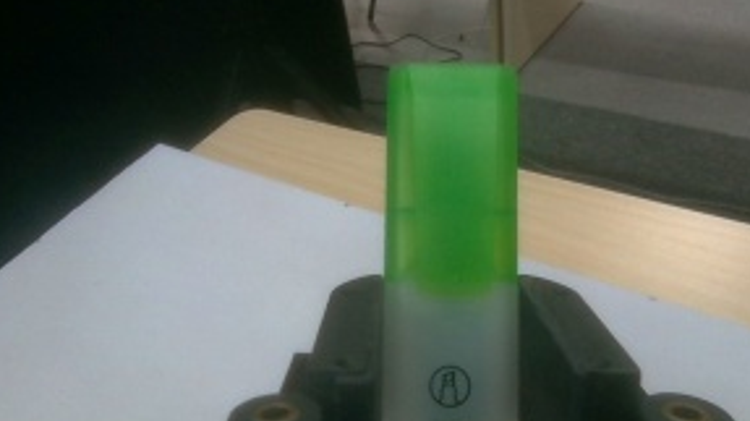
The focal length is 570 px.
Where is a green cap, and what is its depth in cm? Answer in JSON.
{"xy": [450, 252], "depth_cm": 8.4}
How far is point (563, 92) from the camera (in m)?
1.657
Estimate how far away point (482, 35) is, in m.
1.943
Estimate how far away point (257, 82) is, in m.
1.219
